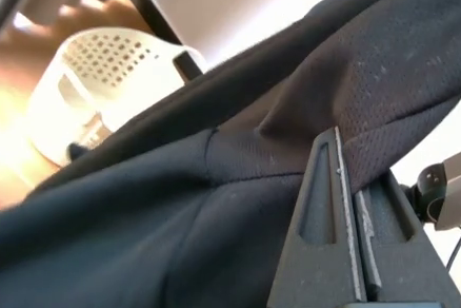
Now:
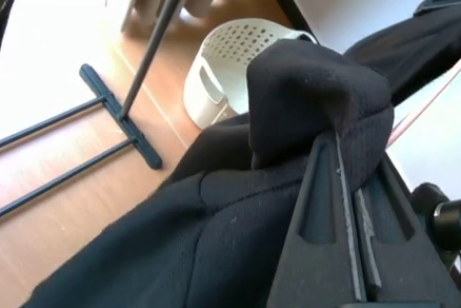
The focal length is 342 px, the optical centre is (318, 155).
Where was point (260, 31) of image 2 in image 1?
[134, 44]
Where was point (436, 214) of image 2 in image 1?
hidden
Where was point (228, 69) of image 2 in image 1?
[90, 89]
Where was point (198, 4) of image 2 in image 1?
[41, 10]
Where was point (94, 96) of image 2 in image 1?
out of view
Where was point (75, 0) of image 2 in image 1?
out of view
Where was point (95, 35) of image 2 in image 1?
out of view
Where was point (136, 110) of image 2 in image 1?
out of view
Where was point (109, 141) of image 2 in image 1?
out of view
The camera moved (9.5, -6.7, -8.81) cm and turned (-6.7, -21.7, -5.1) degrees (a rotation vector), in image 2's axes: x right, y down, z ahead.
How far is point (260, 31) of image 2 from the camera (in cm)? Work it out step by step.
Match in image 1: (134, 44)
Lens distortion: small
Corrected for the turn = (134, 44) rotated by (6.7, 21.7, 5.1) degrees = (285, 3)
Shift in y = 3 - 31 = -28 px
Pixels from centre = 3 - 155 = -152 px
Depth = (focal length * move down - pixels from centre * move ahead) / shift = (342 * (-6.7) - (-152) * (-8.81)) / (-28) = (-2291.4 - 1339.12) / (-28) = -3630.52 / (-28) = 129.7 cm
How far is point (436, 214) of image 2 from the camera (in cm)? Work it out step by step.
Match in image 1: hidden, so can't triangulate
Depth ≈ 61.4 cm
